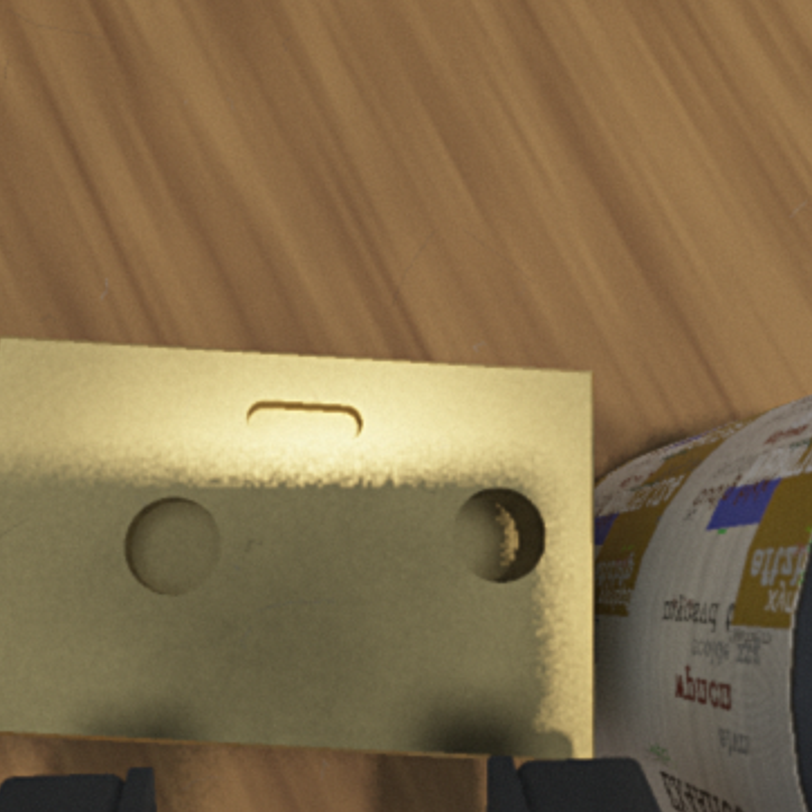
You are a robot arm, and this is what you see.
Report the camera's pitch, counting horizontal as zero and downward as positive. ~78 deg
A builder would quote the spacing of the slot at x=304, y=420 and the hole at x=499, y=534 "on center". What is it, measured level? ~3 cm
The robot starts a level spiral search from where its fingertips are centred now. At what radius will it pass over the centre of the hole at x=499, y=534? ~4 cm
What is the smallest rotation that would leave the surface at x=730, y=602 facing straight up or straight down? ~90 deg
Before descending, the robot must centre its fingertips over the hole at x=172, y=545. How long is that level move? ~3 cm
